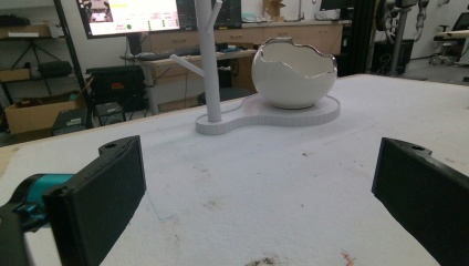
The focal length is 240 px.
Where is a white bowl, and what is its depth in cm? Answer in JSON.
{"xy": [287, 84], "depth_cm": 34.9}
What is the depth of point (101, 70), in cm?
232.4
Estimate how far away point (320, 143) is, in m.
0.300
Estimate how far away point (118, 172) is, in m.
0.072
